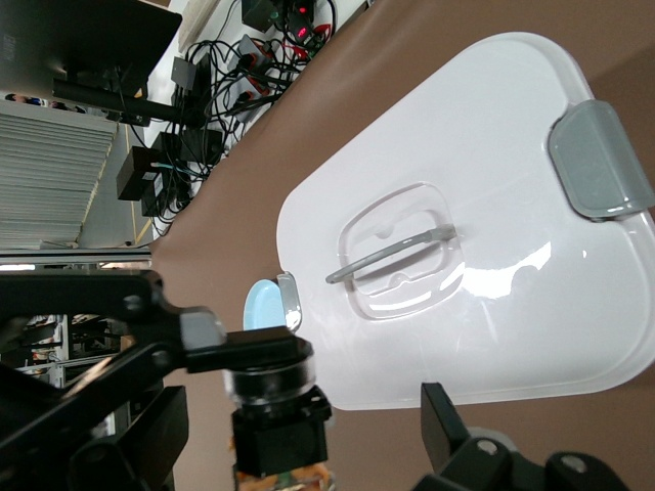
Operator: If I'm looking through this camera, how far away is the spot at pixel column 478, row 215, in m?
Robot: 0.268
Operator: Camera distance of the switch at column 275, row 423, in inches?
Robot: 6.1
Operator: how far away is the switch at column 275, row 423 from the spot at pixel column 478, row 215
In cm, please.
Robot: 19.0
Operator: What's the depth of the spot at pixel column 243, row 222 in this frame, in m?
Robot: 0.850
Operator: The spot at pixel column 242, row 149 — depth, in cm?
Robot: 85.4
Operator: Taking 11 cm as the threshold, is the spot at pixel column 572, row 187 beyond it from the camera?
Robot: Yes
